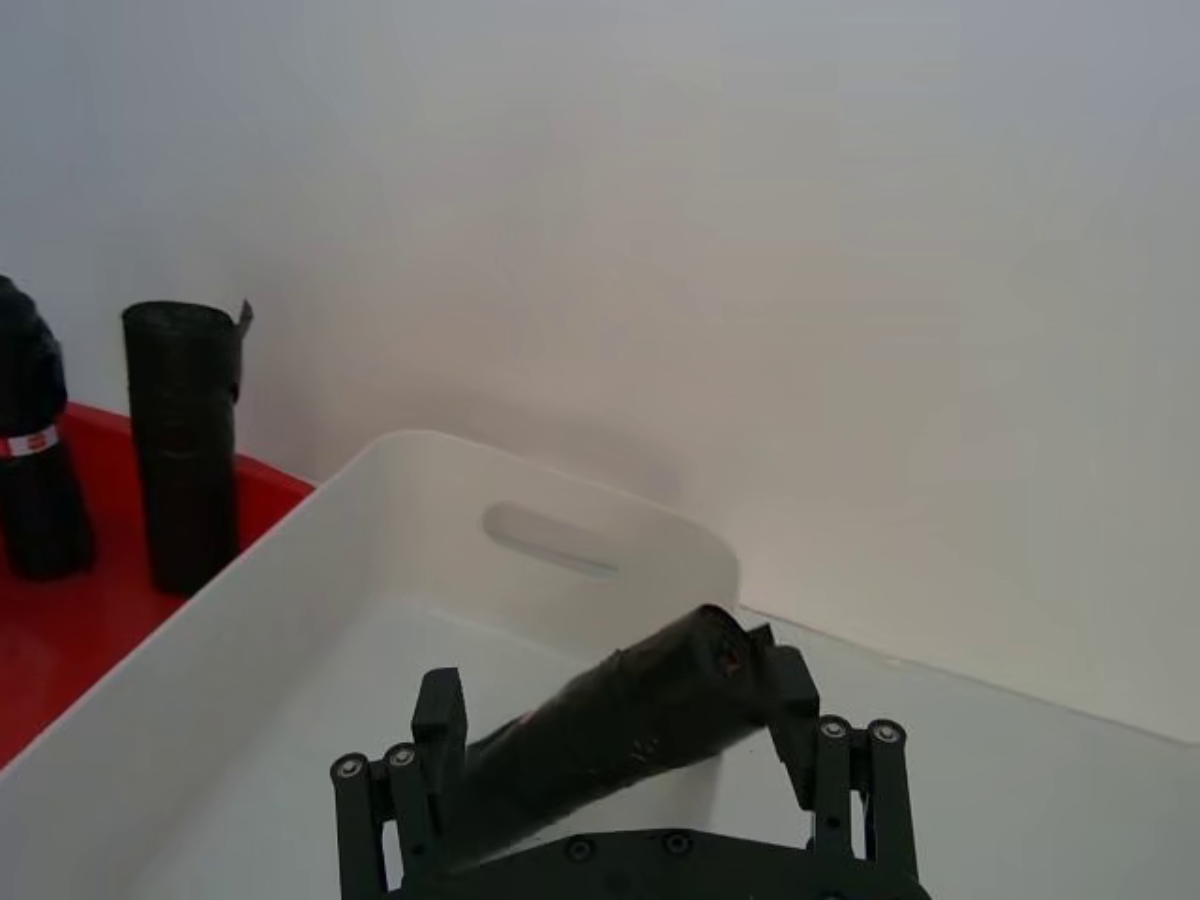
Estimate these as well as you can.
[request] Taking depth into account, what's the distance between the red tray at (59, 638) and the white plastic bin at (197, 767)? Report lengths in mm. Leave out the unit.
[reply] 138
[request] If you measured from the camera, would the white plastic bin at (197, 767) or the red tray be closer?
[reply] white plastic bin
